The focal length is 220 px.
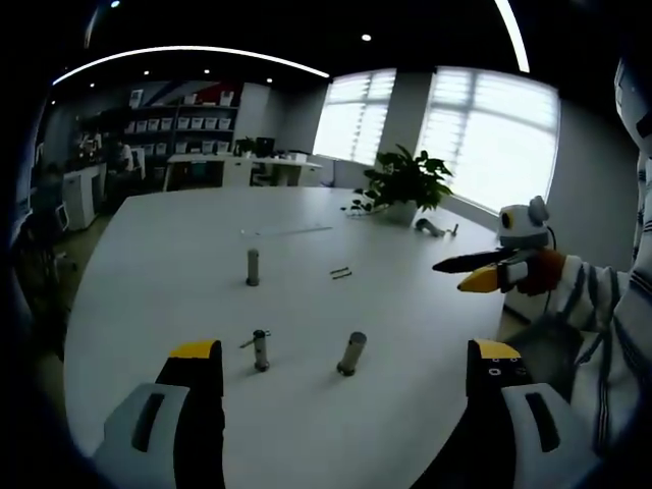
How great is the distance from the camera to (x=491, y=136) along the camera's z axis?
175.8 centimetres

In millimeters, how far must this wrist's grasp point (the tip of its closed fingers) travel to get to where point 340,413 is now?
143

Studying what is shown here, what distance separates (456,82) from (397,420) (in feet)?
10.486

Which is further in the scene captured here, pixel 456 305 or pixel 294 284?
pixel 456 305

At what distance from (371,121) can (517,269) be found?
3.516 meters

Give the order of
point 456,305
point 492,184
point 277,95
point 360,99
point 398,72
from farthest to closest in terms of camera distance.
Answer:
point 277,95 → point 360,99 → point 398,72 → point 492,184 → point 456,305

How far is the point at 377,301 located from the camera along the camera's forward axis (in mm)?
401

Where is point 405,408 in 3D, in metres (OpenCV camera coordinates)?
(0.079, 0.194, 0.202)

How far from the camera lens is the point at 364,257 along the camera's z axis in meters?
0.561

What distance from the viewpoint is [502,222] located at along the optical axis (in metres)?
0.254

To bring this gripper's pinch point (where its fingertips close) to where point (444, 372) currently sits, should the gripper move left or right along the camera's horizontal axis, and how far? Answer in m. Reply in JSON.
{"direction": "right", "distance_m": 0.152}

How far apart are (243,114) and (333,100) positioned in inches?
84.83

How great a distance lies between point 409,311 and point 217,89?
5.572m

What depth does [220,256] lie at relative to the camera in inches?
16.16

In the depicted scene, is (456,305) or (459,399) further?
(456,305)

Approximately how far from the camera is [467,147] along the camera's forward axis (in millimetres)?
2021

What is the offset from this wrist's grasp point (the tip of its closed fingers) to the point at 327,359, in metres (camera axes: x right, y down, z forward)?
(-0.022, 0.087, 0.142)

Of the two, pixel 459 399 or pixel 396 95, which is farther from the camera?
pixel 396 95

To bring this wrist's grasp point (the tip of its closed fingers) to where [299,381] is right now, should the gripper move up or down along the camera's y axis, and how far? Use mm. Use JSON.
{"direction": "down", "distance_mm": 98}

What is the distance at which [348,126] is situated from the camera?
336.8 cm

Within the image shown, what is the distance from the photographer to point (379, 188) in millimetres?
915

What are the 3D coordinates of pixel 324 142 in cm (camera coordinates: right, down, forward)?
(-33.2, -209.8, 387.0)

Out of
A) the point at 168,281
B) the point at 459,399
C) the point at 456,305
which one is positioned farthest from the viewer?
the point at 456,305

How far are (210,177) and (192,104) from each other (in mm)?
1810

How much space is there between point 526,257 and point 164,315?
0.496 meters

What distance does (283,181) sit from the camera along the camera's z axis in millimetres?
3477

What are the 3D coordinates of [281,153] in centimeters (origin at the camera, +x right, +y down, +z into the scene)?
(-107.0, -171.2, 349.7)
